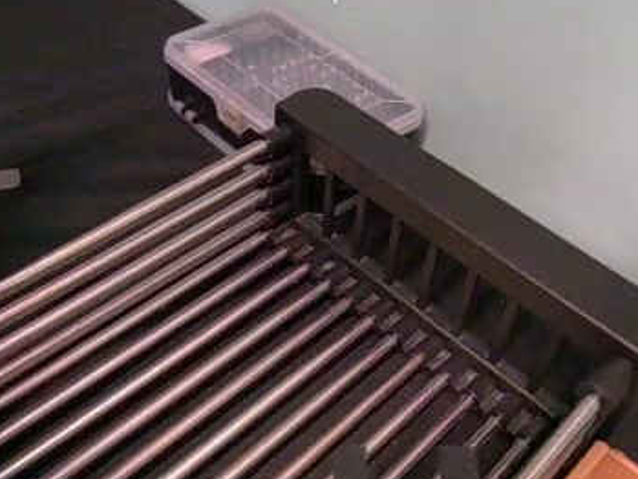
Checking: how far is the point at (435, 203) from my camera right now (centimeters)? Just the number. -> 31.6
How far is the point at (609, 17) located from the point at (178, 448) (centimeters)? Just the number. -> 27.6
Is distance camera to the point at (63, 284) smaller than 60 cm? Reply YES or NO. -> YES
